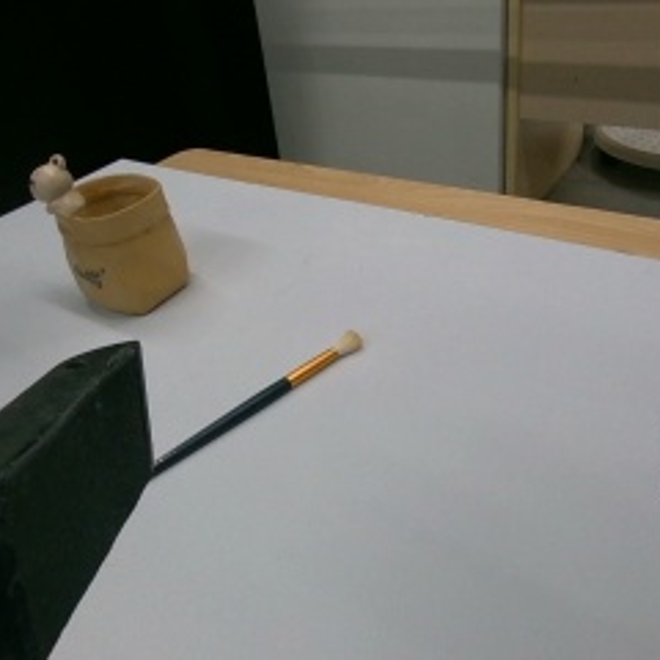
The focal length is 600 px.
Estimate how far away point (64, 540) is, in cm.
7.1
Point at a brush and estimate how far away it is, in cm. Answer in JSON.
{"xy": [347, 345], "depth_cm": 35.0}
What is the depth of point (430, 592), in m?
0.229
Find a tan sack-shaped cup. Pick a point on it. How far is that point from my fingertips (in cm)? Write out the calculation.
Where the fingertips would meet: at (400, 375), depth ≈ 11.2 cm
Tan sack-shaped cup: at (122, 240), depth ≈ 38.1 cm
Ahead = object depth - fingertip depth = 38.1 - 11.2 = 26.9 cm
Right of the fingertips ≈ -15.6 cm
Down from the fingertips ≈ -6.7 cm
Distance = √(ahead² + right² + down²) = √(26.9² + (-15.6)² + (-6.7)²) = 31.8 cm
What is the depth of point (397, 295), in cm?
39.5
